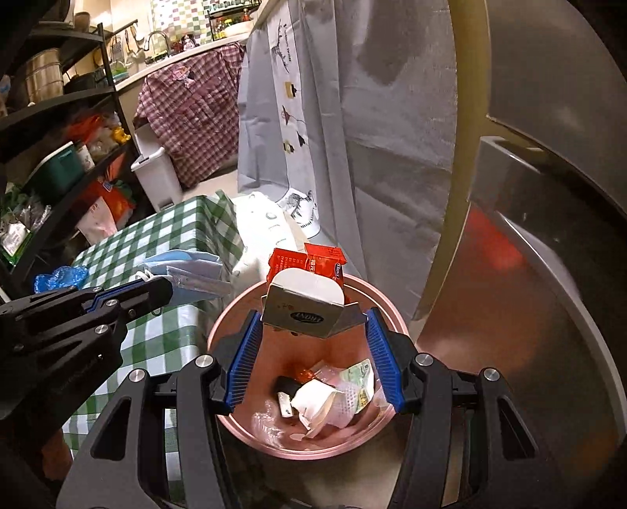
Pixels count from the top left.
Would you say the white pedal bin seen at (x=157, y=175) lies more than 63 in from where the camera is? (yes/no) No.
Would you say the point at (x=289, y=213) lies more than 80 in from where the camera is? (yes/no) No.
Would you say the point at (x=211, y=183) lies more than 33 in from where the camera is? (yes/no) Yes.
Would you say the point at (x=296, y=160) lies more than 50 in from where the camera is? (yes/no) No.
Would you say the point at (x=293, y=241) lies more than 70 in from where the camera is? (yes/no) No.
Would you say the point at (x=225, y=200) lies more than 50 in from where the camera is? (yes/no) No.
